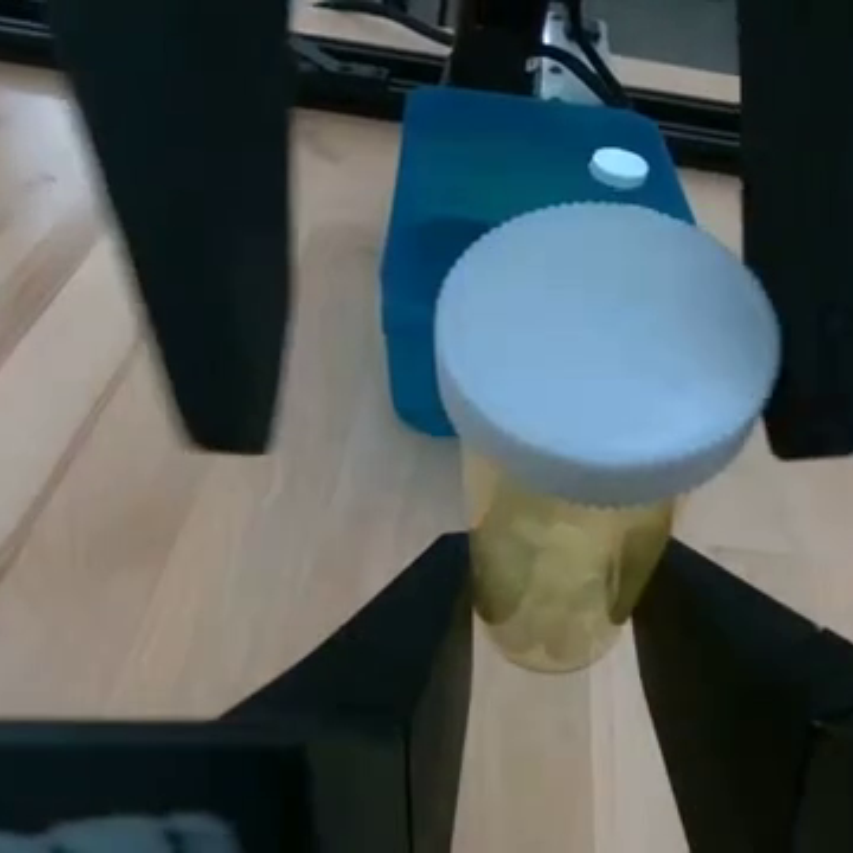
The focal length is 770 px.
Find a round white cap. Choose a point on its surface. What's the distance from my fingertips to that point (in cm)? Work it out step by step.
Where the fingertips would meet: pixel (548, 561), depth ≈ 10.9 cm
Round white cap: pixel (607, 328), depth ≈ 5.8 cm
Ahead = object depth − fingertip depth = 5.8 − 10.9 = -5.1 cm
Right of the fingertips ≈ 0.0 cm
Down from the fingertips ≈ -2.6 cm
Straight-line distance = √(ahead² + right² + down²) = √((-5.1)² + 0.0² + (-2.6)²) = 5.7 cm
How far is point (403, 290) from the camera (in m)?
0.259
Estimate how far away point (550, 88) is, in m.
0.473
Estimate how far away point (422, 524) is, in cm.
27.3
